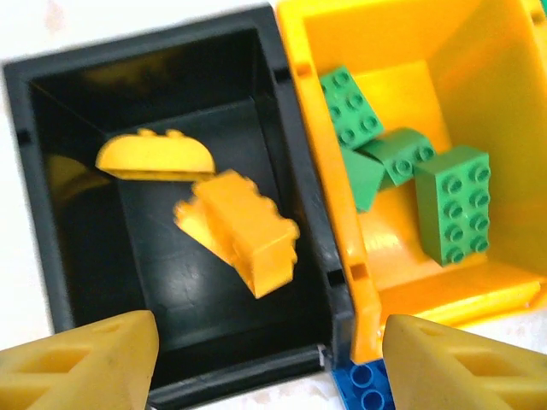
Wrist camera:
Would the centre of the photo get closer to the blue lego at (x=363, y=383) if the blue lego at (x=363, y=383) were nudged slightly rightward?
No.

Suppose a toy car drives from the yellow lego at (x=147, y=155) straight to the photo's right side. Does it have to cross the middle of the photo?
Yes.

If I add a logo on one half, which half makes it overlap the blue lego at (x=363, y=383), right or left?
Right.

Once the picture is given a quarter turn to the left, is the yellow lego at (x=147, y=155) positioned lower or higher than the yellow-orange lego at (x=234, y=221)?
Lower.

